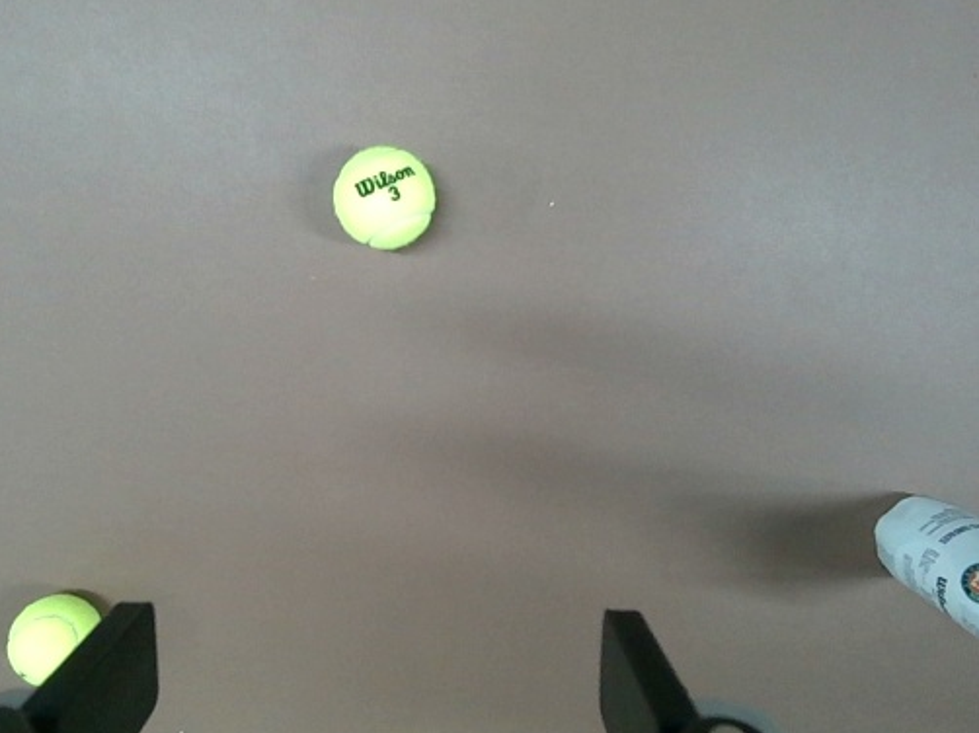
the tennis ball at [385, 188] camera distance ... 0.49 m
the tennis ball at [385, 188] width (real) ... 0.07 m
